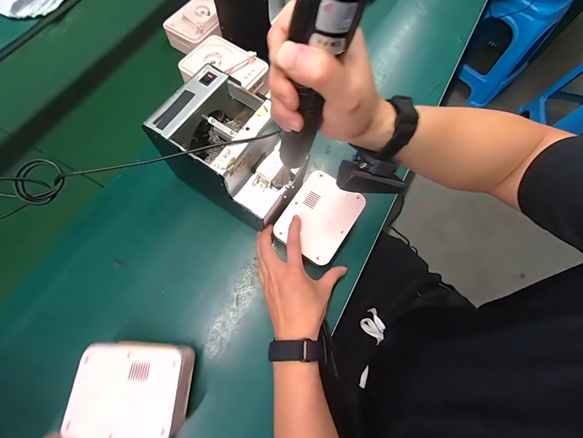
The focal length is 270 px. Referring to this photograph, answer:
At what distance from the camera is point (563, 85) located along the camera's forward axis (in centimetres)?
127.4

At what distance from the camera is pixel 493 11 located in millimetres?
1171

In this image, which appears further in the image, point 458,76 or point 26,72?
point 458,76

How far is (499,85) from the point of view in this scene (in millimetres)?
1408

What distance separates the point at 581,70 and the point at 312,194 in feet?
5.24

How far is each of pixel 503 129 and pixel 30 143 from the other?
74.2cm

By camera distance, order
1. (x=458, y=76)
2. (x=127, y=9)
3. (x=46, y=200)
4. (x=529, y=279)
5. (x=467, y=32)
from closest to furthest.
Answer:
(x=46, y=200) → (x=467, y=32) → (x=127, y=9) → (x=529, y=279) → (x=458, y=76)

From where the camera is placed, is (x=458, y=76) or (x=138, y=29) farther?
(x=458, y=76)

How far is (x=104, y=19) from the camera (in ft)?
2.17

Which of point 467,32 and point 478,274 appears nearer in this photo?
point 467,32

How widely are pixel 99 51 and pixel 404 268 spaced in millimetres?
891

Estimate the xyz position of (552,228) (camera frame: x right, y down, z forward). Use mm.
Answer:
(270, 9, 275)

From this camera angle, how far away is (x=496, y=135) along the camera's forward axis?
0.988 ft

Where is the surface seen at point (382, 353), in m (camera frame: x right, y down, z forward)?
(0.157, 0.232, 0.461)

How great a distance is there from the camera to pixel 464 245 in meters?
1.20

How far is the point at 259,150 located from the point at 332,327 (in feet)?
0.92

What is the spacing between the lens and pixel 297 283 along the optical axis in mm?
343

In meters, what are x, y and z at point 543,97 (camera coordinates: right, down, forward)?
(1.299, -0.624, 1.372)

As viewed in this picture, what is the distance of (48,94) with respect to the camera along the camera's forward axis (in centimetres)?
61.5

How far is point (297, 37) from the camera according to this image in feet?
0.59

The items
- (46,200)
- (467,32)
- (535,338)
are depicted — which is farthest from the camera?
(467,32)

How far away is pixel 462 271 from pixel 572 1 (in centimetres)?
132.3

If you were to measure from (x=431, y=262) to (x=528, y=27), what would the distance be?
109.5cm
